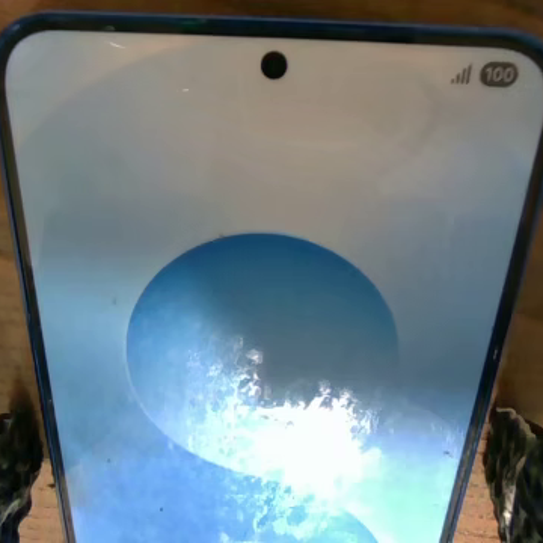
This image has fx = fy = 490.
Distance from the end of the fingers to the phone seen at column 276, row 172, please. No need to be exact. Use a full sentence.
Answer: The gap between the jaw tips and the phone seen at column 276, row 172 is about 2 in.
